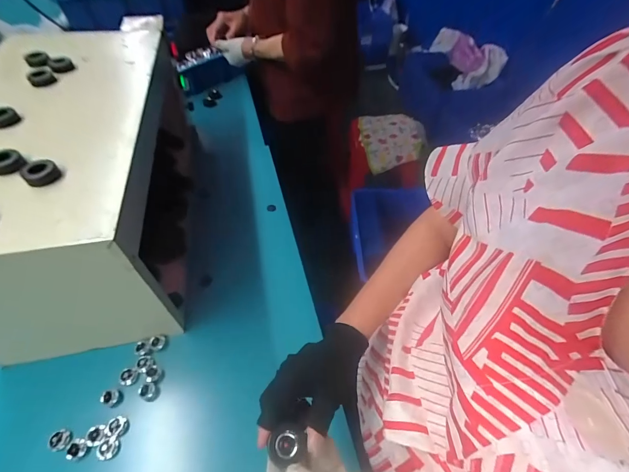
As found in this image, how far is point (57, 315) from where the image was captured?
0.493 metres

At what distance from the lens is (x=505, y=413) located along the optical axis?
0.203m

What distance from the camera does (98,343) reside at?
54.0 centimetres

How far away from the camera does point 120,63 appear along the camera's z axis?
65.1 cm

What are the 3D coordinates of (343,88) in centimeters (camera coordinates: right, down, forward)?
(12.2, -61.2, 132.0)

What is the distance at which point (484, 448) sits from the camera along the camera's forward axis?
204mm

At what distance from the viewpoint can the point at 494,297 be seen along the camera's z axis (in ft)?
0.735

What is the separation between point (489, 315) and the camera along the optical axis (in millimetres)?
227

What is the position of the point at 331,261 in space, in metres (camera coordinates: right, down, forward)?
(0.132, 0.201, 2.498)

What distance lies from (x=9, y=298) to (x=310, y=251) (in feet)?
6.537

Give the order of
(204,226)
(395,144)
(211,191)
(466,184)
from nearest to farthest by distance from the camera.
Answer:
1. (466,184)
2. (204,226)
3. (211,191)
4. (395,144)

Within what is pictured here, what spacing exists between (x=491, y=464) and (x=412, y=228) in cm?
28.5

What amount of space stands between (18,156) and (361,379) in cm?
54.9

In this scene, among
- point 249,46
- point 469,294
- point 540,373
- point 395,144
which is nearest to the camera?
point 540,373

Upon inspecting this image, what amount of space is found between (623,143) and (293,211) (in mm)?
2060

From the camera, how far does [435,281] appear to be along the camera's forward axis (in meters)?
0.370

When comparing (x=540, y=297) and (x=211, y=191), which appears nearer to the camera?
(x=540, y=297)

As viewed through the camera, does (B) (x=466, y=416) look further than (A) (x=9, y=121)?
No

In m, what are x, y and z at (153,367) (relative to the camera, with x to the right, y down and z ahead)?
(-0.268, 0.218, 0.526)

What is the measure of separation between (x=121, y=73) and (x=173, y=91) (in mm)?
242

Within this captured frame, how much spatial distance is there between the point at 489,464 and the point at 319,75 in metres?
1.150

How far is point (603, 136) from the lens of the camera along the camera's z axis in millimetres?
194

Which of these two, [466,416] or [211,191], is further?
[211,191]
